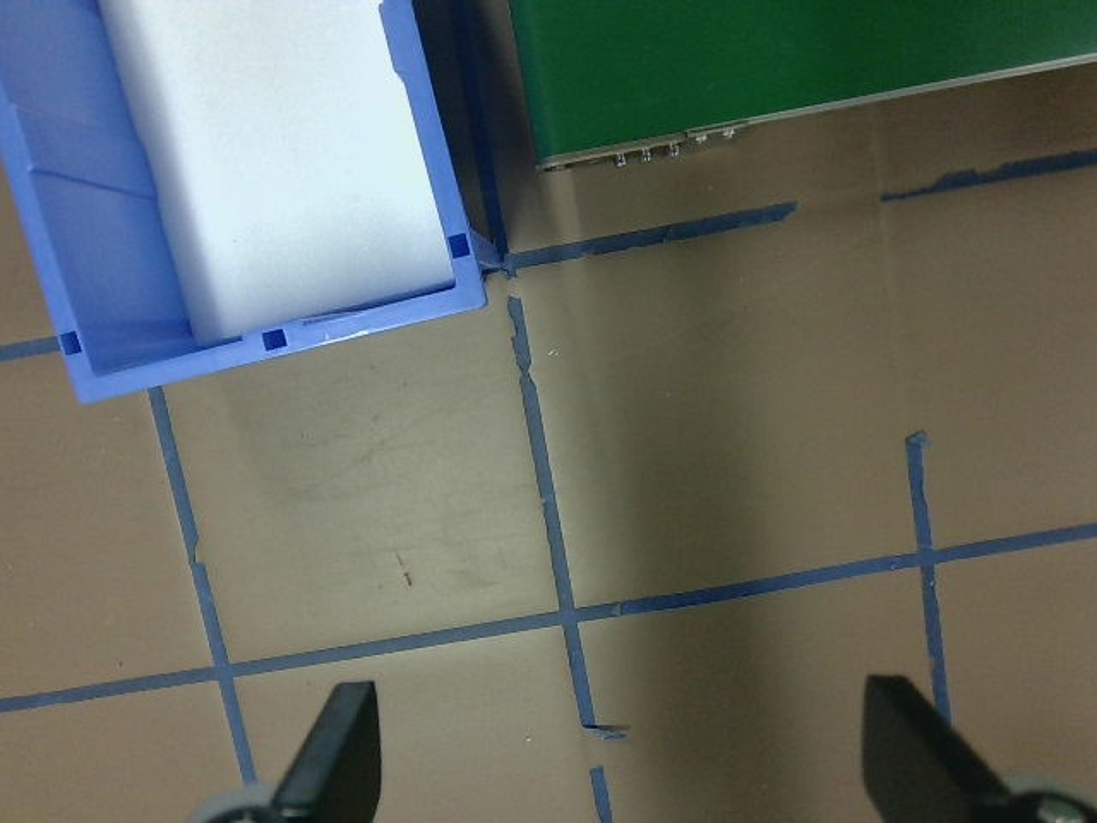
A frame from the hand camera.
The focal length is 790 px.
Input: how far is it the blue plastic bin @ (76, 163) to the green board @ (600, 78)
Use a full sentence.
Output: In the real scene, the blue plastic bin @ (76, 163) and the green board @ (600, 78) are separated by 280 mm, point to point.
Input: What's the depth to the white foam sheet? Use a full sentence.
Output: The depth of the white foam sheet is 481 mm.
